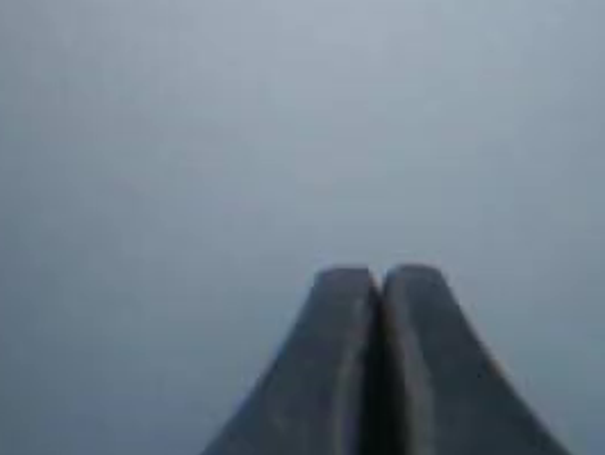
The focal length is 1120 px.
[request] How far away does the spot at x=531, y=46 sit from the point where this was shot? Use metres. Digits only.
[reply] 1.036
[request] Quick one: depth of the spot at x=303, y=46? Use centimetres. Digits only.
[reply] 103.3
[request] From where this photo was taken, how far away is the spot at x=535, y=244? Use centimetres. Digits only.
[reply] 106.0
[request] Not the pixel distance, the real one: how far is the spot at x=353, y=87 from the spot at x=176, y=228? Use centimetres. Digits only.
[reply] 20.9
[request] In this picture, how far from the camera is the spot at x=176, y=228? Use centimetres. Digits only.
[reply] 105.3
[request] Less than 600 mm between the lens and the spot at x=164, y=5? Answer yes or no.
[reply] No.
